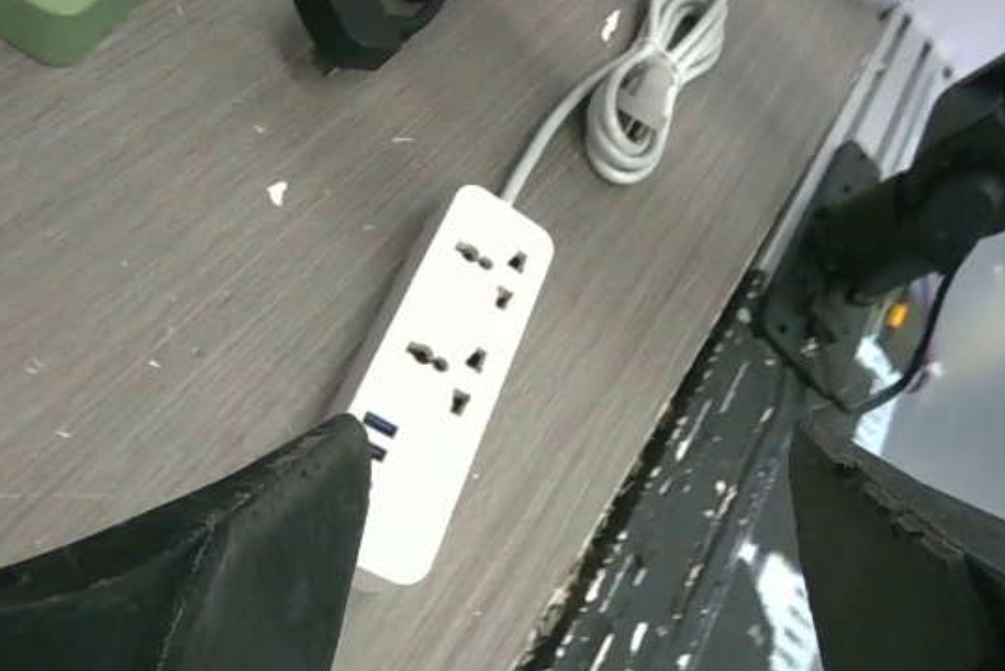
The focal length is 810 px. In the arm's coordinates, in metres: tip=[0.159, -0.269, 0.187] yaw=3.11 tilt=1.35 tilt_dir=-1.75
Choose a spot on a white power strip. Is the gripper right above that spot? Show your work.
White power strip: at (428, 376)
Spot straight below the gripper: (304, 565)
Offset right in the image ≈ 0.026 m
Offset up in the image ≈ 0.065 m
Image right, in the arm's axes = (cos(yaw), sin(yaw)) = (cos(3.11), sin(3.11)) = (-1.000, 0.032)
Image up, in the arm's axes = (-sin(yaw), cos(yaw)) = (-0.032, -1.000)
Move = offset right × image right + offset up × image up = 0.026 × (-1.000, 0.032) + 0.065 × (-0.032, -1.000) = (-0.028, -0.064) m
Goal = tip + move = (0.159, -0.269) + (-0.028, -0.064) = (0.131, -0.333) m
Distance to move = √((-0.028)² + (-0.064)²) = 0.070 m
Lined up (within 0.02 m)? 0.070 ≥ 0.02, so no
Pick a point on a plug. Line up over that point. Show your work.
Plug: at (350, 25)
Spot straight below the gripper: (304, 565)
Offset right in the image ≈ -0.026 m, after correcting for the viewing angle (in raw pixels, the point is right of the landing spot)
Offset up in the image ≈ 0.192 m
Image right, in the arm's axes = (cos(yaw), sin(yaw)) = (cos(3.11), sin(3.11)) = (-1.000, 0.032)
Image up, in the arm's axes = (-sin(yaw), cos(yaw)) = (-0.032, -1.000)
Move = offset right × image right + offset up × image up = -0.026 × (-1.000, 0.032) + 0.192 × (-0.032, -1.000) = (0.020, -0.193) m
Goal = tip + move = (0.159, -0.269) + (0.020, -0.193) = (0.179, -0.462) m
Distance to move = √(0.020² + (-0.193)²) = 0.194 m
Lined up before the move (within 0.02 m)? 0.194 ≥ 0.02, so no
